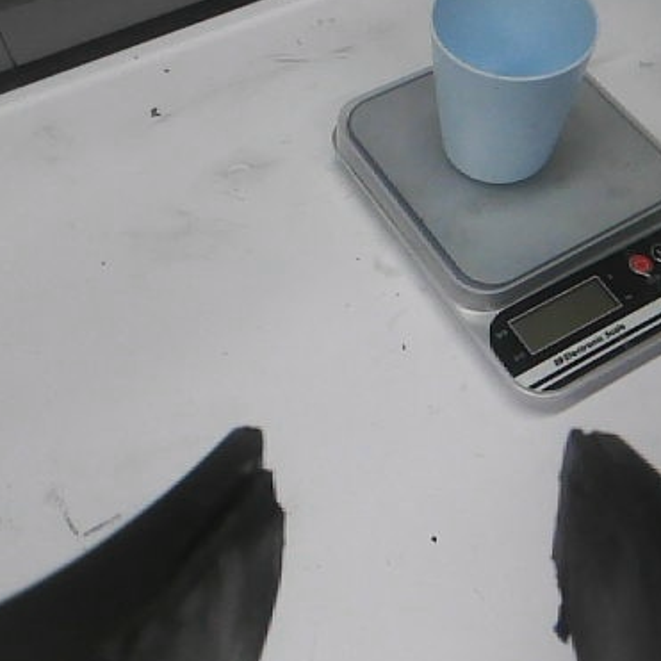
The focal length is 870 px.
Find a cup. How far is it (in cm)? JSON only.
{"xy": [512, 27], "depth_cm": 42.3}
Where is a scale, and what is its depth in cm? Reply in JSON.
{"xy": [579, 268], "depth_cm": 43.3}
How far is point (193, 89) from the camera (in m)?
0.53
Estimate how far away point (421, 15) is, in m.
0.57
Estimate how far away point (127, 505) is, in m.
0.38
